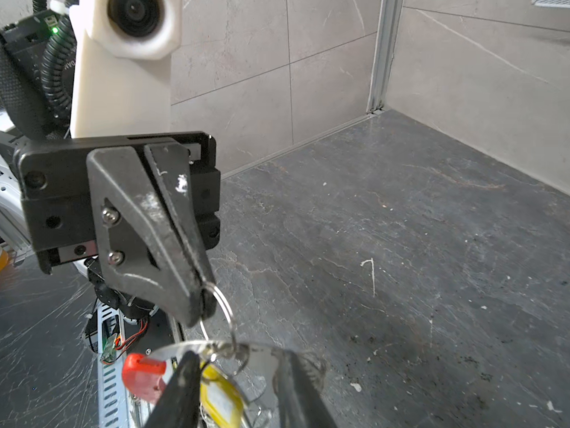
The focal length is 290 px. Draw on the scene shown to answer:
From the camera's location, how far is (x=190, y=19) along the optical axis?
0.541m

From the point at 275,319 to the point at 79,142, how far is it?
1.295 feet

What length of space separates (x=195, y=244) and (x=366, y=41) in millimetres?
863

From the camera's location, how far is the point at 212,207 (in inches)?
7.16

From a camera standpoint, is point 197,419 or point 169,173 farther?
point 169,173

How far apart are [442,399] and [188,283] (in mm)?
413

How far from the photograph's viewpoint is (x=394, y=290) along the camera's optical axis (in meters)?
0.487

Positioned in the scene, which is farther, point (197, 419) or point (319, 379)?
point (319, 379)

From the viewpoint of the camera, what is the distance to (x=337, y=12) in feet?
2.315

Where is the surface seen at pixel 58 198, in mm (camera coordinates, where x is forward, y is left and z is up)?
(117, 104, 7)

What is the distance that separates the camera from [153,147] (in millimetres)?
125

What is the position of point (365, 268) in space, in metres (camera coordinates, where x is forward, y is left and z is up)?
(0.516, -0.129, -0.084)

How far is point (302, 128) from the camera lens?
848 mm

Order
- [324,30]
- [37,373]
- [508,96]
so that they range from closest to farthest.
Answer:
[37,373] < [508,96] < [324,30]

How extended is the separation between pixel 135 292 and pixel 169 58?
0.103 meters

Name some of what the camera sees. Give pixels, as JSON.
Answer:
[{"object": "red sleeve", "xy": [143, 375]}, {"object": "small split ring", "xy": [223, 303]}]

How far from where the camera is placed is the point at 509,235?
549 mm

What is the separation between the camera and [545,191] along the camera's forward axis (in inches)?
24.07
